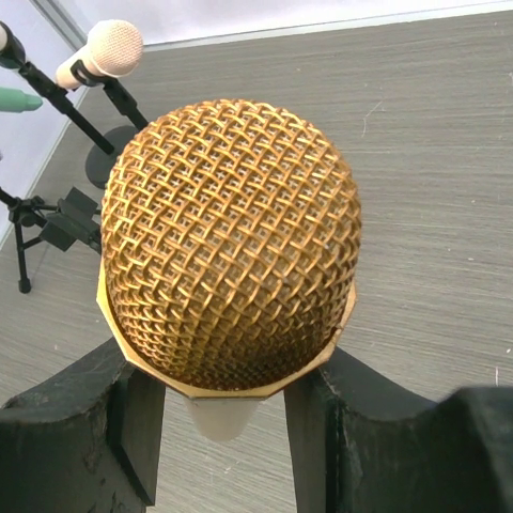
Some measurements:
the gold microphone broader than 0.04 m
Return JSON.

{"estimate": true}

From this vantage point, how far off is the gold microphone? Give it in metres. Return JSON.

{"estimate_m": 0.075}

